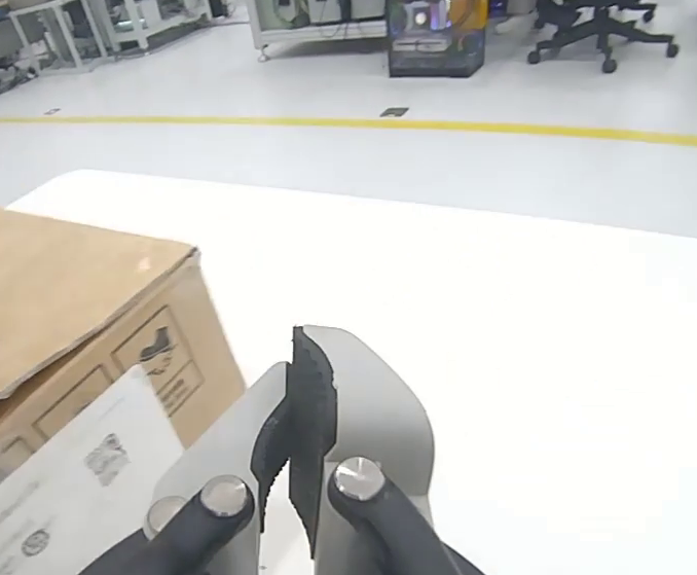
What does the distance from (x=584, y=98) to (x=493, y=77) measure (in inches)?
19.90

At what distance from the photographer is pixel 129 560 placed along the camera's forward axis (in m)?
0.070

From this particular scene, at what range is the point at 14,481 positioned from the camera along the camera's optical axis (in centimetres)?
15.0

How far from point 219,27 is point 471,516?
5364 millimetres

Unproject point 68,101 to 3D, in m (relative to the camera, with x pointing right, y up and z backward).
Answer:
(-2.112, 1.390, -3.683)

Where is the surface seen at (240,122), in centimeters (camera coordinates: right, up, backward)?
(-60.6, 86.7, -274.2)

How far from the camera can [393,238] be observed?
50.4 cm

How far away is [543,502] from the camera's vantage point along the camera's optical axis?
0.881ft

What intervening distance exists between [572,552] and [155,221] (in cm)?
56.3

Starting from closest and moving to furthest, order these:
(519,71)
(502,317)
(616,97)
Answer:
(502,317), (616,97), (519,71)

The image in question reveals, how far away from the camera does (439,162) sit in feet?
6.728

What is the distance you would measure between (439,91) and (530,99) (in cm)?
45.6

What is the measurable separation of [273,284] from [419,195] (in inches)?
57.32

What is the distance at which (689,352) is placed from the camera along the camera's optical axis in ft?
1.130

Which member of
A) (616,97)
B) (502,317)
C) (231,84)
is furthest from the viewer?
(231,84)

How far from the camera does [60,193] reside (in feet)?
2.441

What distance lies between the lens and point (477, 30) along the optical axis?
2.735 metres

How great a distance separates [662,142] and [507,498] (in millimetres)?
2102

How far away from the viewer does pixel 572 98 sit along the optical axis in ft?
7.815

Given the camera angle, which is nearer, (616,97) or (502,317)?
(502,317)

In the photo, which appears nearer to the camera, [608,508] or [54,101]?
[608,508]

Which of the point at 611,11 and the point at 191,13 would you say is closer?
the point at 611,11

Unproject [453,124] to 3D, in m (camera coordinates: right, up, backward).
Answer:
(0.436, 0.692, -2.311)
